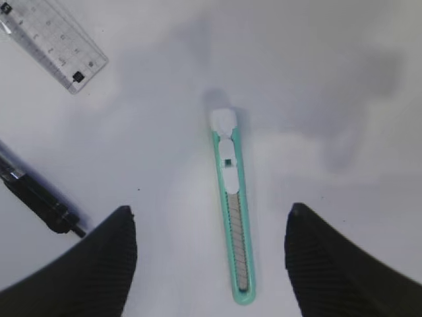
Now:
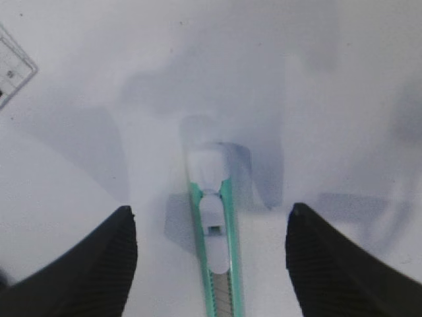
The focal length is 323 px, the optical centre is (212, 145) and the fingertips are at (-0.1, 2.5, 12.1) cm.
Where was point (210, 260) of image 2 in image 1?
[225, 184]
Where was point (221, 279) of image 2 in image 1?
[233, 198]
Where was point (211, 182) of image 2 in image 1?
[225, 130]
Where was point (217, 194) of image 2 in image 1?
[230, 138]
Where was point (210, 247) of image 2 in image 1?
[225, 176]
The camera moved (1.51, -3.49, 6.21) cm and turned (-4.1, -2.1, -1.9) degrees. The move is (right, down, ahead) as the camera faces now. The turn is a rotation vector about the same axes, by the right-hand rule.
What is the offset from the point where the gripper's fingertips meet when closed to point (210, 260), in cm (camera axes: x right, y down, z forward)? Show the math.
In image 1: (225, 184)
Lens distortion: small
Corrected for the turn = (225, 184) rotated by (4.1, 2.1, 1.9) degrees = (236, 161)
Parallax in y = 161 - 260 = -99 px
Pixels from centre = 161 - 145 = 16 px
Depth = (focal length * move down - pixels from centre * move ahead) / parallax = (323 * (-3.49) - 16 * 6.21) / (-99) = (-1127.27 - 99.36) / (-99) = -1226.63 / (-99) = 12.4 cm
Right of the camera = (x - centre x) * depth / focal length = (210 - 212) * 12.4 / 323 = -0.1 cm
Down from the camera = (y - centre y) * depth / focal length = (260 - 145) * 12.4 / 323 = 4.4 cm
From the fingertips = (right, down, depth) - fingertips = (-0.1, 4.4, 12.4) - (-0.1, 2.5, 12.1) = (0.0, 1.9, 0.3) cm
Is that point where the fingertips would close? maybe
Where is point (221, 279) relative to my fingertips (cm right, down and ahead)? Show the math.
In image 1: (233, 198)
Lens distortion: small
Corrected for the turn = (233, 198) rotated by (4.1, 2.1, 1.9) degrees = (243, 175)
Parallax in y = 175 - 279 = -104 px
Pixels from centre = 175 - 145 = 30 px
Depth = (focal length * move down - pixels from centre * move ahead) / parallax = (323 * (-3.49) - 30 * 6.21) / (-104) = (-1127.27 - 186.3) / (-104) = -1313.57 / (-104) = 12.6 cm
Right of the camera = (x - centre x) * depth / focal length = (221 - 212) * 12.6 / 323 = 0.4 cm
Down from the camera = (y - centre y) * depth / focal length = (279 - 145) * 12.6 / 323 = 5.2 cm
From the fingertips = (right, down, depth) - fingertips = (0.4, 5.2, 12.6) - (-0.1, 2.5, 12.1) = (0.5, 2.7, 0.5) cm
Is that point where the fingertips would close? no
